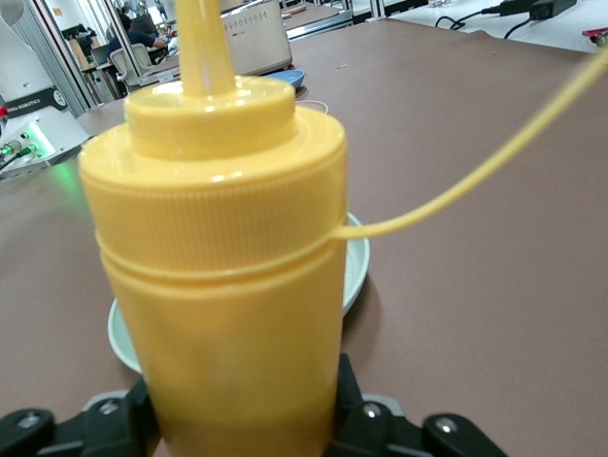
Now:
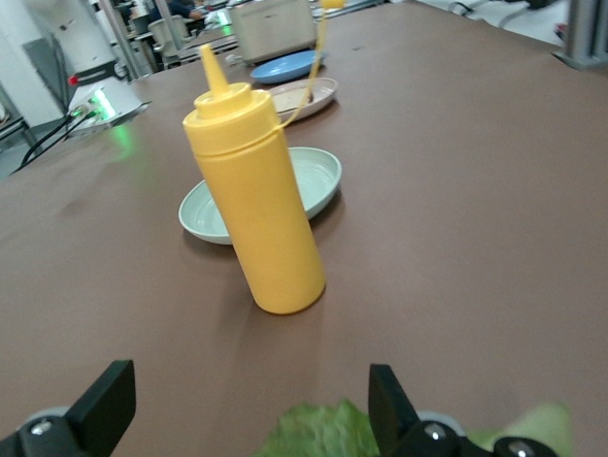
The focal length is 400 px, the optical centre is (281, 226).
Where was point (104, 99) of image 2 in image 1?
[40, 133]
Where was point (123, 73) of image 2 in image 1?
[64, 102]
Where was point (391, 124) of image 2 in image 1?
[412, 158]
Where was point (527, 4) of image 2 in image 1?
[529, 15]
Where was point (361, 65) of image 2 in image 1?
[349, 85]
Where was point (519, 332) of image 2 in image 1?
out of view
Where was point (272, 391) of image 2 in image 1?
out of view
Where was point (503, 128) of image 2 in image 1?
[588, 162]
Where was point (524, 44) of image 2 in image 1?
[550, 54]
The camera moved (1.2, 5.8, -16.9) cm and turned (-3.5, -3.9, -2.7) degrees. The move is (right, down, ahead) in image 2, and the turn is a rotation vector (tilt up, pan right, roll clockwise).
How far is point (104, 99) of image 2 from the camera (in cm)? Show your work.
Same point in image 1: (40, 133)
Lens distortion: small
Corrected for the turn = (40, 133) rotated by (3.5, 3.9, 2.7) degrees = (77, 100)
Disparity in x = 77 − 104 = -27 px
Pixels from centre = 77 − 281 = -204 px
Depth = (focal length × move right − pixels from centre × move ahead) / disparity = (400 × 1.2 − (-204) × (-16.9)) / (-27) = (480 − 3447.6) / (-27) = -2967.6 / (-27) = 109.9 cm
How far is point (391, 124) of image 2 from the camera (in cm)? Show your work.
Same point in image 1: (412, 158)
Lens distortion: small
Corrected for the turn = (412, 158) rotated by (3.5, 3.9, 2.7) degrees = (448, 138)
Disparity in x = 448 − 391 = 57 px
Pixels from centre = 448 − 281 = 167 px
Depth = (focal length × move right − pixels from centre × move ahead) / disparity = (400 × 1.2 − 167 × (-16.9)) / 57 = (480 − (-2822.3)) / 57 = 3302.3 / 57 = 57.9 cm
